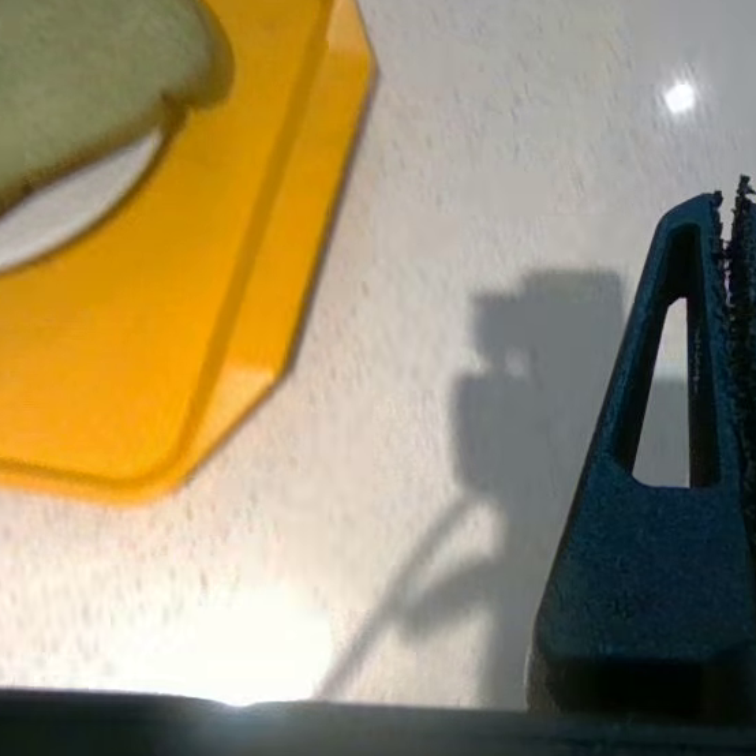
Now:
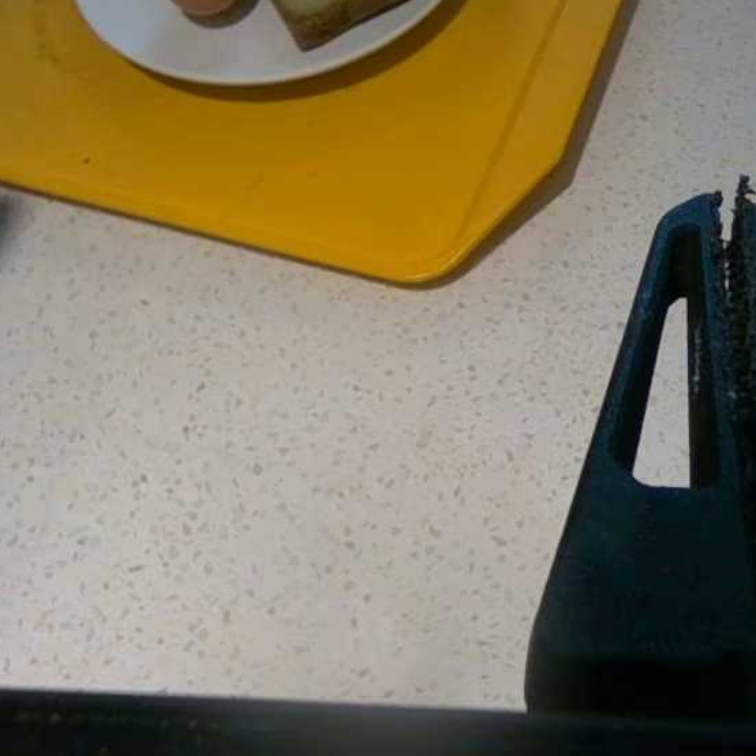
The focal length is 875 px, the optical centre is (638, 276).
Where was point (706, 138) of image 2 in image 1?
[429, 311]
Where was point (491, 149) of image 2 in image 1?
[208, 338]
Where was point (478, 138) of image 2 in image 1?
[193, 324]
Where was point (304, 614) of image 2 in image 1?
out of view
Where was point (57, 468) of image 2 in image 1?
out of view
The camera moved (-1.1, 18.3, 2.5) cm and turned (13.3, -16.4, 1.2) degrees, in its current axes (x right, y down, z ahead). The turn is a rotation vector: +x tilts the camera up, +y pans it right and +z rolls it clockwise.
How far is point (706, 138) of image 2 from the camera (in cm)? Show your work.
In image 1: (429, 311)
Lens distortion: small
Corrected for the turn = (429, 311) rotated by (-13.3, 16.4, -1.2) degrees = (684, 520)
Parallax in y = 520 − 138 = 382 px
Pixels from centre = 520 − 276 = 244 px
Depth = (focal length × move down − pixels from centre × move ahead) / parallax = (875 × 18.3 − 244 × 2.5) / 382 = (16012.5 − 610) / 382 = 15402.5 / 382 = 40.3 cm
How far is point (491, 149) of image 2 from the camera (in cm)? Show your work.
In image 1: (208, 338)
Lens distortion: small
Corrected for the turn = (208, 338) rotated by (-13.3, 16.4, -1.2) degrees = (480, 541)
Parallax in y = 541 − 149 = 392 px
Pixels from centre = 541 − 276 = 265 px
Depth = (focal length × move down − pixels from centre × move ahead) / parallax = (875 × 18.3 − 265 × 2.5) / 392 = (16012.5 − 662.5) / 392 = 15350 / 392 = 39.2 cm
